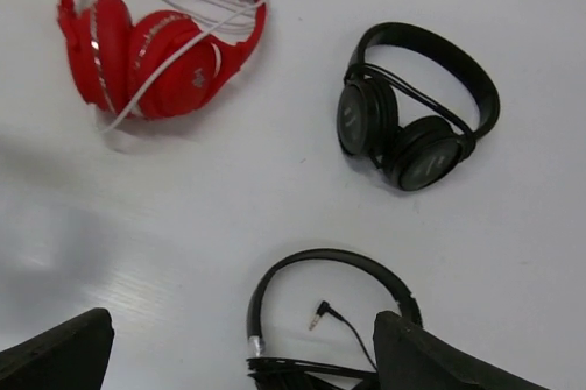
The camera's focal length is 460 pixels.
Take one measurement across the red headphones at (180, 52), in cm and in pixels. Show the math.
True size ≈ 15.2 cm
Edges: (68, 52), (252, 52)
Size in the image = 252 - 68 = 184 px
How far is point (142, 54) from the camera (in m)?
0.344
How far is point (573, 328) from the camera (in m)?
0.438
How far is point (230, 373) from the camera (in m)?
0.381
